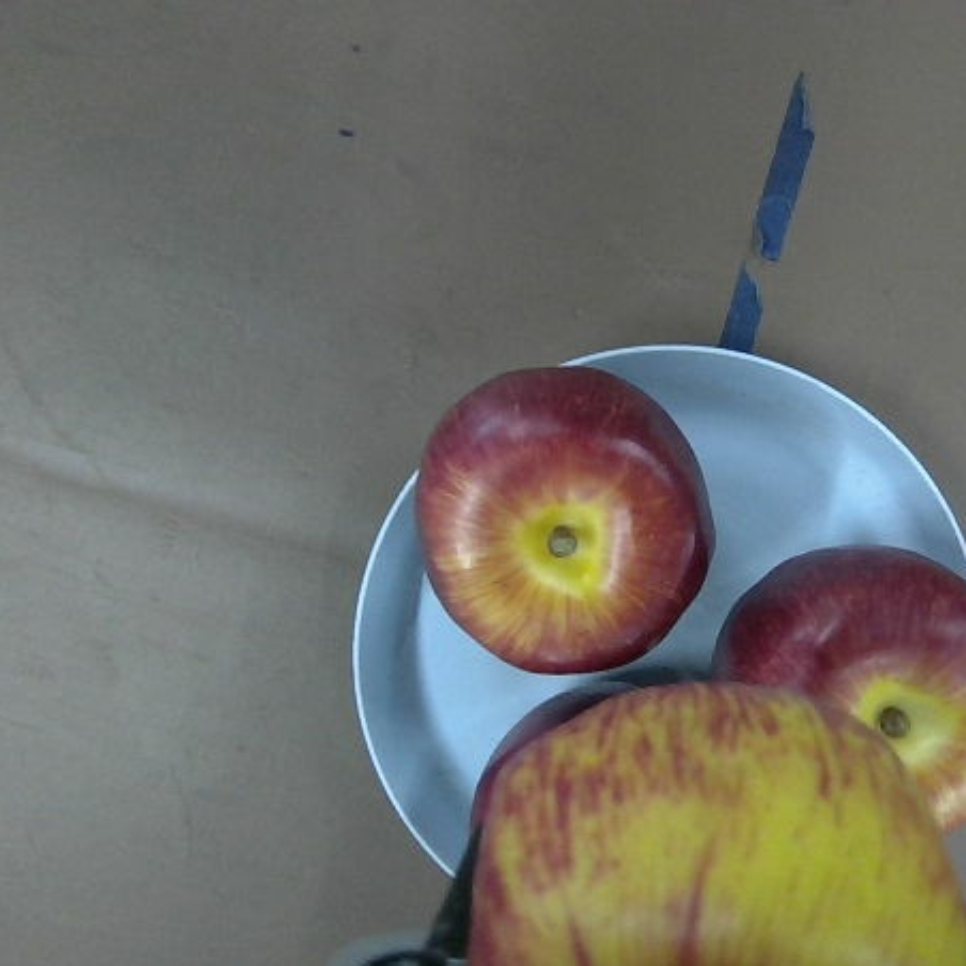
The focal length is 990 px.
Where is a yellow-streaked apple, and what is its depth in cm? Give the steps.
Position in the image: (706, 853)
Edge pixels: (477, 853), (945, 853)
Apparent size = 945 - 477 = 468 px
Real size ≈ 5.6 cm
Distance = focal length * real size / apparent size = 990 * 5.6 / 468 = 11.8 cm
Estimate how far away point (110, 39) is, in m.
0.287
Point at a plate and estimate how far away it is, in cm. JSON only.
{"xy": [806, 471], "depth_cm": 29.3}
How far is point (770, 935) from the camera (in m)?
0.105
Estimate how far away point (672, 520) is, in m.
0.233
